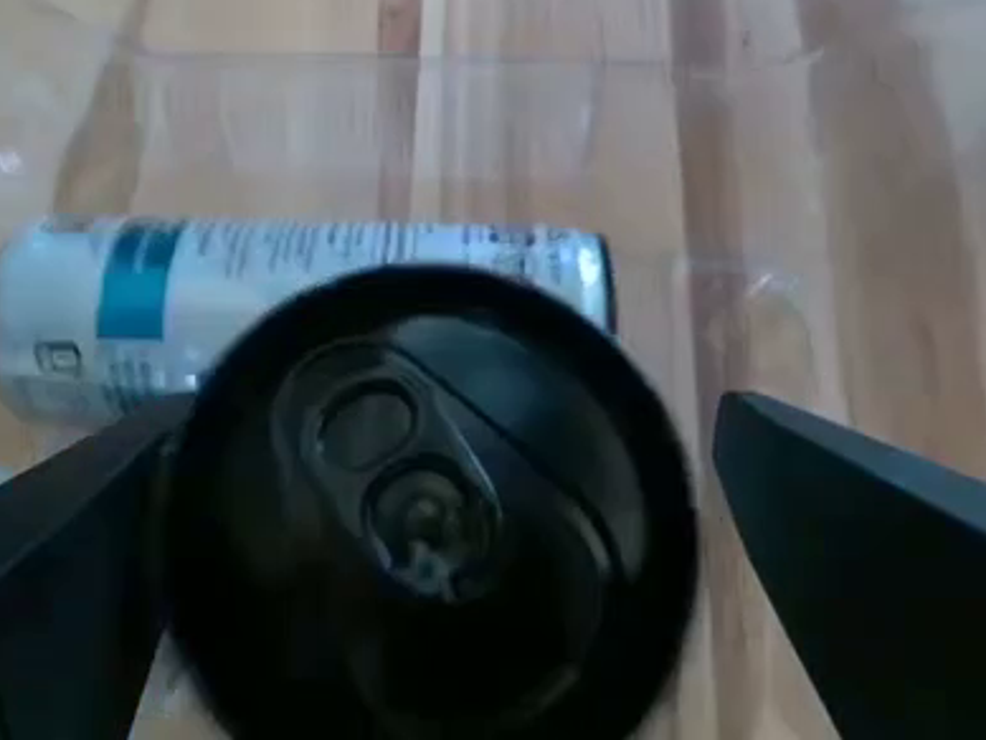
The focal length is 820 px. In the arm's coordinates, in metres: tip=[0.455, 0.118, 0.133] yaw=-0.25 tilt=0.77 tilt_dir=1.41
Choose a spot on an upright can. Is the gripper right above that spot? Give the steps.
Upright can: pixel (429, 500)
Spot straight below the gripper: (473, 424)
Gap right in the picture ≈ -0.005 m
Gap up in the picture ≈ -0.014 m
Picture right, in the arm's axes = (cos(yaw), sin(yaw)) = (cos(-0.25), sin(-0.25)) = (0.969, -0.247)
Picture up, in the arm's axes = (-sin(yaw), cos(yaw)) = (0.247, 0.969)
Move = gap right × picture right + gap up × picture up = -0.005 × (0.969, -0.247) + (-0.014) × (0.247, 0.969) = (-0.008, -0.012) m
New position = tip + move = (0.455, 0.118) + (-0.008, -0.012) = (0.447, 0.106) m
Length of the move = √((-0.008)² + (-0.012)²) = 0.014 m
Lined up (within 0.02 m)? 0.014 < 0.02, so yes
